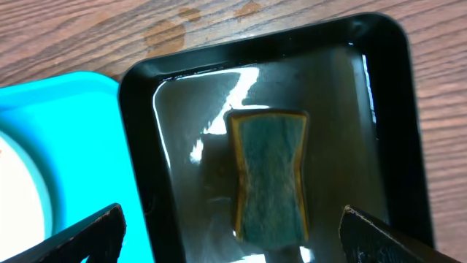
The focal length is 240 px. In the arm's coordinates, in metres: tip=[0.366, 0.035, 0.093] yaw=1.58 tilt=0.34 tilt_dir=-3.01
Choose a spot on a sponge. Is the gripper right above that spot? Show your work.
Sponge: pixel (268, 175)
Where the gripper would land: (236, 167)
Offset right in the image ≈ 0.022 m
Offset up in the image ≈ -0.003 m
Image right, in the arm's axes = (cos(yaw), sin(yaw)) = (cos(1.58), sin(1.58)) = (-0.009, 1.000)
Image up, in the arm's axes = (-sin(yaw), cos(yaw)) = (-1.000, -0.009)
Move = offset right · image right + offset up · image up = 0.022 · (-0.009, 1.000) + (-0.003) · (-1.000, -0.009) = (0.003, 0.022) m
New position = tip + move = (0.366, 0.035) + (0.003, 0.022) = (0.369, 0.057) m
Distance to move = √(0.003² + 0.022²) = 0.022 m
Lined up (within 0.02 m)? 0.022 ≥ 0.02, so no
